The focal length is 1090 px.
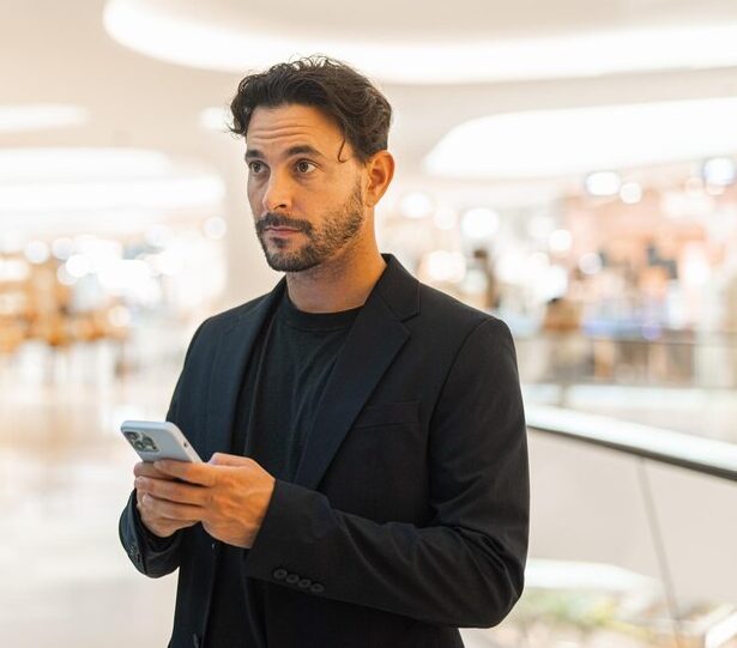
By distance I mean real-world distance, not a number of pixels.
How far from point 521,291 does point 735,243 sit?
5.23 m

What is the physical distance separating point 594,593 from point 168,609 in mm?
2416

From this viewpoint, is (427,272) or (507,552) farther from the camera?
(427,272)

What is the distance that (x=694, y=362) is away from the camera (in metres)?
13.7

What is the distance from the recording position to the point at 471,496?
1.62 meters

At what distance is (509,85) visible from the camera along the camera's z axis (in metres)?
10.9

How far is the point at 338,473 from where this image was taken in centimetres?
166

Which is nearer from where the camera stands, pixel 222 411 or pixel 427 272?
pixel 222 411

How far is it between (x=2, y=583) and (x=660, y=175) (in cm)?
1312

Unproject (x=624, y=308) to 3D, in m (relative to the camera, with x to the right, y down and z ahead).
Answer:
(4.79, -0.29, 20.30)

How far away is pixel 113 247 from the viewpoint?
97.2ft

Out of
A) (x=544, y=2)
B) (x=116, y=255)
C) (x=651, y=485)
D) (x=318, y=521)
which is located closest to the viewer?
(x=318, y=521)

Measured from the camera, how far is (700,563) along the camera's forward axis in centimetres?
584

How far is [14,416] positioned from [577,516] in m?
9.74

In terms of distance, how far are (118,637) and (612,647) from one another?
256cm

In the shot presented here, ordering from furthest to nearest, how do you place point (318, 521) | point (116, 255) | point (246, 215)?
point (116, 255) > point (246, 215) > point (318, 521)

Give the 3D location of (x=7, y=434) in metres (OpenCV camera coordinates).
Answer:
(-4.44, 1.36, 13.39)

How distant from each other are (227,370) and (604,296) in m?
19.6

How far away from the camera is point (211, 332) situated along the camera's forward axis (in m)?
1.96

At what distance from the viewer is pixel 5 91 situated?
33.9 feet

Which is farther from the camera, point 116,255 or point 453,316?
point 116,255

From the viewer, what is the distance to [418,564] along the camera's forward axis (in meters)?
1.57

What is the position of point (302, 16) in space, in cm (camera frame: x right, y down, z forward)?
(-58, -272, 962)
